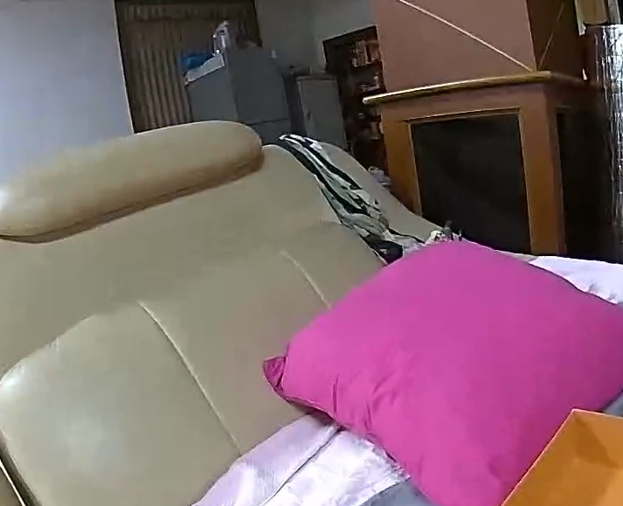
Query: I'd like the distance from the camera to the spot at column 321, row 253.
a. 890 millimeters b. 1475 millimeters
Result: a.
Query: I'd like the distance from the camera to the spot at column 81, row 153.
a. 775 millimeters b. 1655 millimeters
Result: a.
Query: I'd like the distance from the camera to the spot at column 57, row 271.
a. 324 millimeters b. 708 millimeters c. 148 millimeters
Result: b.
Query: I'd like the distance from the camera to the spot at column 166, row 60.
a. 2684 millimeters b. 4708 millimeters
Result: b.
